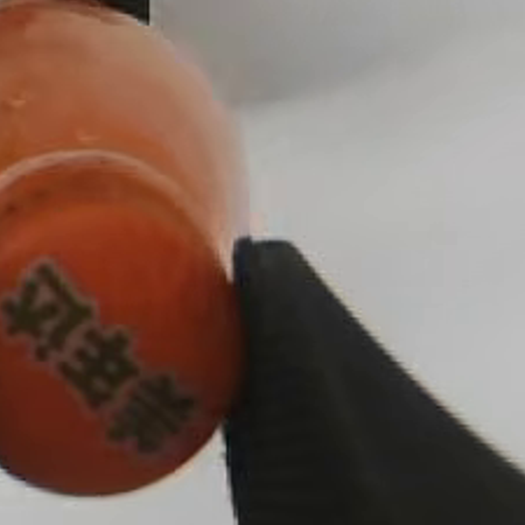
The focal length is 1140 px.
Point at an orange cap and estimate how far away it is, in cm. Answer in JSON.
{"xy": [96, 346], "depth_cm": 10.8}
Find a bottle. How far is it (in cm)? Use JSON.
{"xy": [82, 288], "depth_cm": 10.7}
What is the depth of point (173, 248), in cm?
10.9
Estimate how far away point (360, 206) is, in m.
0.366
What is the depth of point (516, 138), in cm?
36.9
